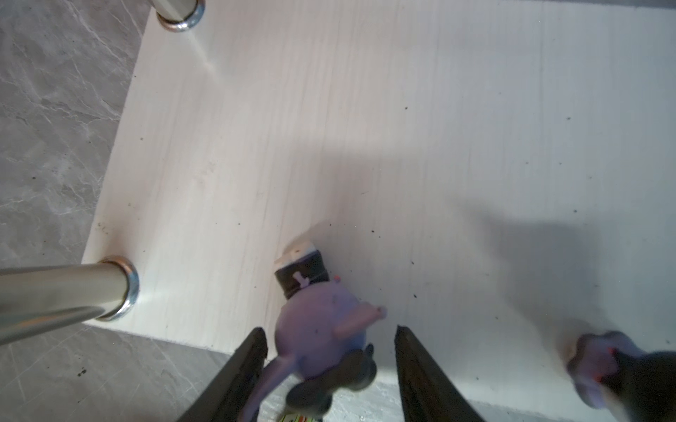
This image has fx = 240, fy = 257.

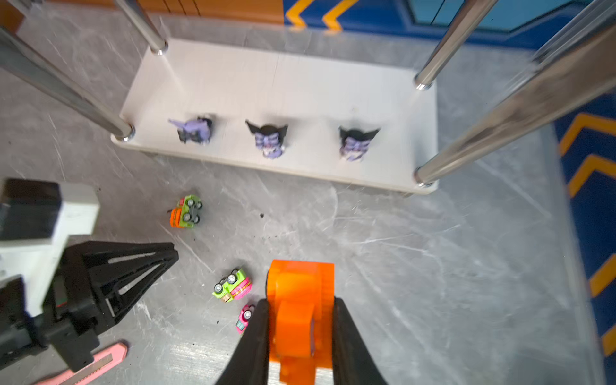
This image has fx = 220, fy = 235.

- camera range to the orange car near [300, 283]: 8 centimeters
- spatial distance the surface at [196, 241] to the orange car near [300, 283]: 33 centimeters
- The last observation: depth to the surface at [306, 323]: 7 centimeters
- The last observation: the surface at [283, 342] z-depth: 7 centimeters
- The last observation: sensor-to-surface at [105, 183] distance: 39 centimeters
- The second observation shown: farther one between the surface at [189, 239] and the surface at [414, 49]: the surface at [414, 49]
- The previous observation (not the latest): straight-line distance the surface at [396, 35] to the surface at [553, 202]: 12 centimeters
